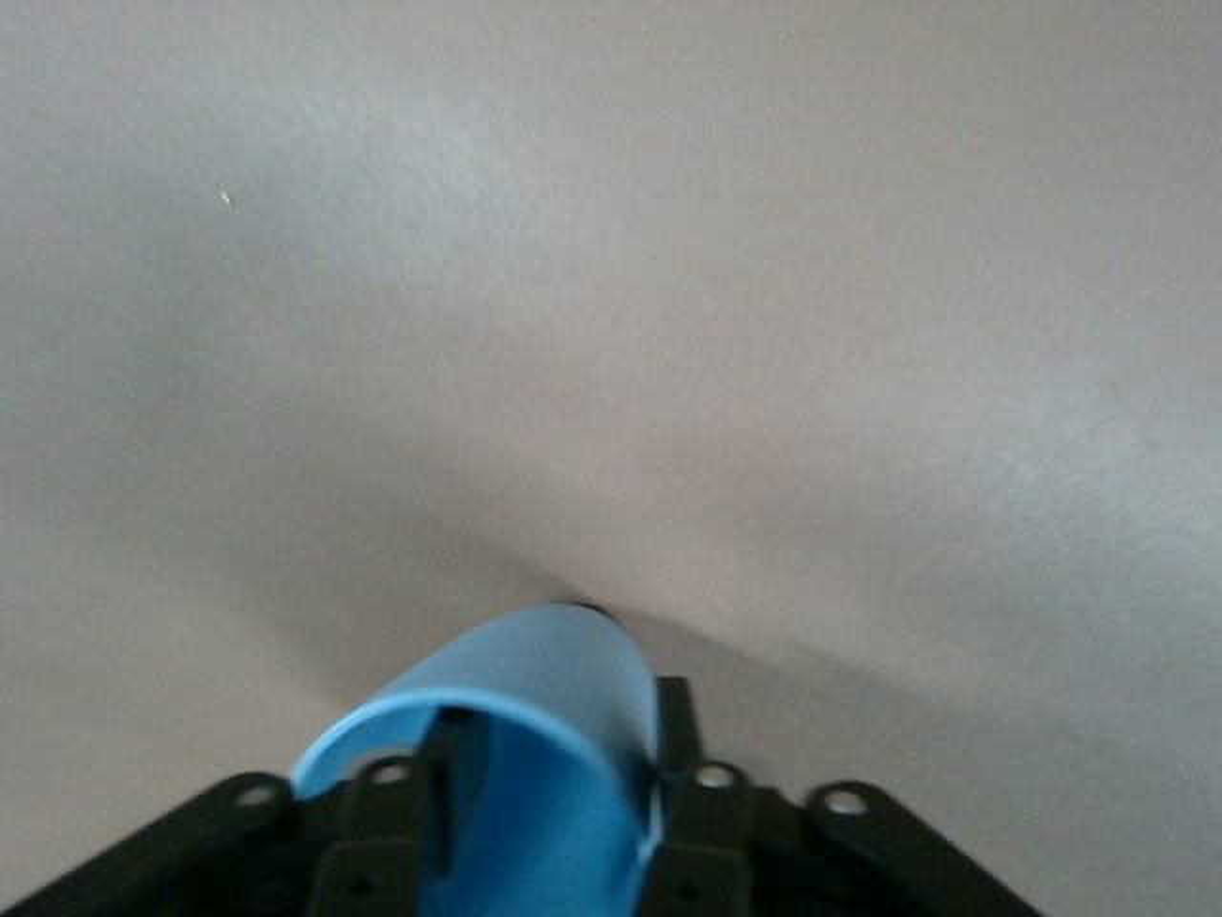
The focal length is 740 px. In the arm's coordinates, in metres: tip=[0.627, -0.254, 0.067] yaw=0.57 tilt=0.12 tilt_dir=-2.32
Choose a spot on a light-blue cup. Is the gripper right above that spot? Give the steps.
Light-blue cup: at (535, 707)
Going straight down, the gripper lands at: (607, 646)
Gap right in the image ≈ -0.002 m
Gap up in the image ≈ 0.019 m, ignoring height (the point only appears below the landing spot because of the viewpoint)
Image right, in the arm's axes = (cos(yaw), sin(yaw)) = (cos(0.57), sin(0.57)) = (0.842, 0.540)
Image up, in the arm's axes = (-sin(yaw), cos(yaw)) = (-0.540, 0.842)
Move = gap right * image right + gap up * image up = -0.002 * (0.842, 0.540) + 0.019 * (-0.540, 0.842) = (-0.012, 0.015) m
Goal = tip + move = (0.627, -0.254) + (-0.012, 0.015) = (0.615, -0.239) m
Distance to move = sqrt((-0.012)^2 + 0.015^2) = 0.019 m
Lined up (within 0.02 m)? 0.019 < 0.02, so yes
